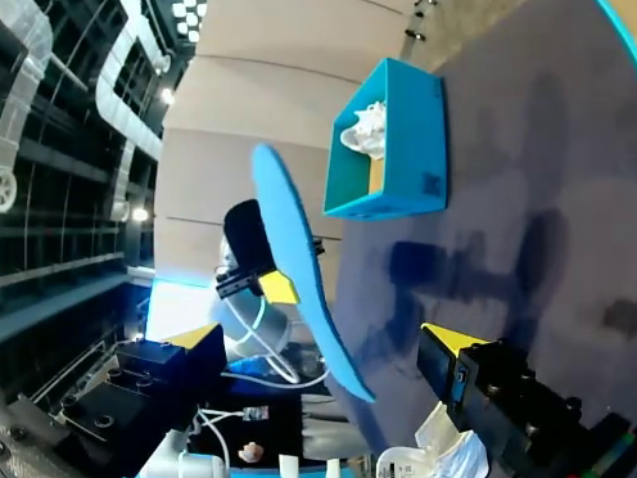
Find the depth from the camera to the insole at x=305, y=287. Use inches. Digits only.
7.9
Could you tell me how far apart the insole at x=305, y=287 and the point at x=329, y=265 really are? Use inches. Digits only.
78.8
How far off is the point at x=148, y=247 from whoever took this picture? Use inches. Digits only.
213.7
